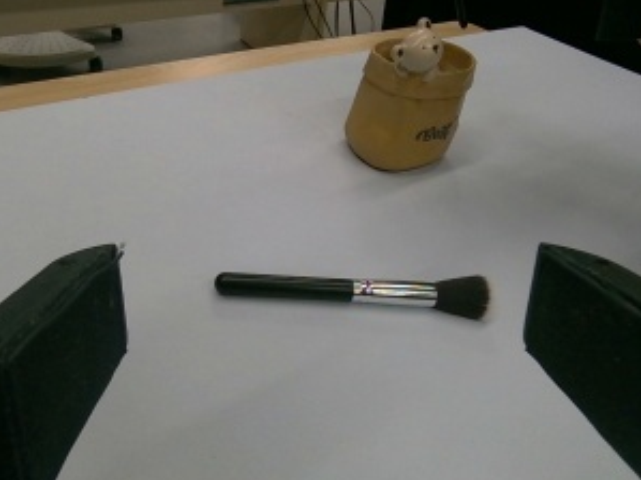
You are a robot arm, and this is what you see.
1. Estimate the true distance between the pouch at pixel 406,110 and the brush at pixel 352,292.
approx 14.4 cm
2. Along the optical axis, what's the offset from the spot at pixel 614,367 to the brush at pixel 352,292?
17.5 cm behind.
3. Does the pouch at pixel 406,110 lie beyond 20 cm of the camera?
yes
